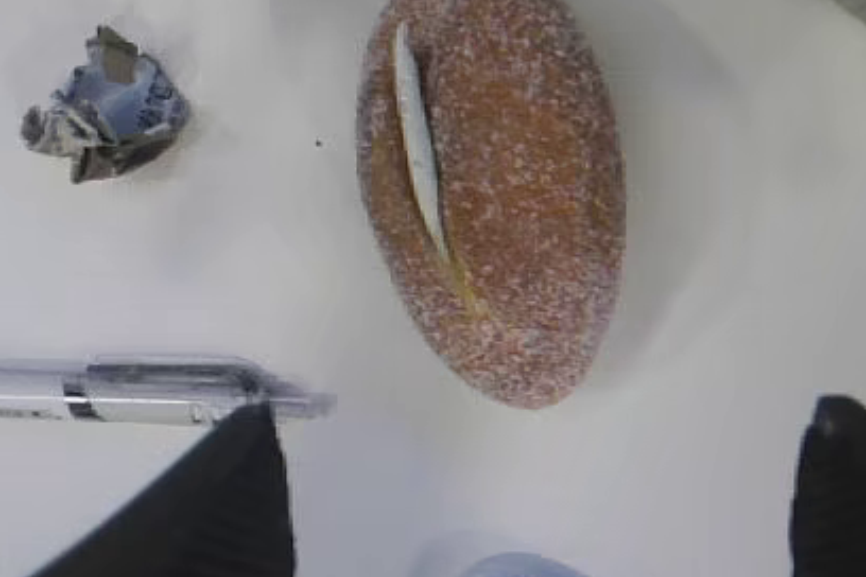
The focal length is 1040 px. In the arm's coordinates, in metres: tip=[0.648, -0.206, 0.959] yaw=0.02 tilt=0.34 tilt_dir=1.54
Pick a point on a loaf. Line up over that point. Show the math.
Loaf: at (514, 306)
Where the gripper would land: (516, 277)
Error right in the picture ≈ 0.000 m
Error up in the picture ≈ -0.008 m
Picture right, in the arm's axes = (cos(yaw), sin(yaw)) = (cos(0.02), sin(0.02)) = (1.000, 0.020)
Picture up, in the arm's axes = (-sin(yaw), cos(yaw)) = (-0.020, 1.000)
Move = error right × picture right + error up × picture up = 0.000 × (1.000, 0.020) + (-0.008) × (-0.020, 1.000) = (0.000, -0.008) m
New position = tip + move = (0.648, -0.206) + (0.000, -0.008) = (0.648, -0.214) m
Length of the move = √(0.000² + (-0.008)²) = 0.008 m
Lined up before the move (within 0.02 m)? 0.008 < 0.02, so yes
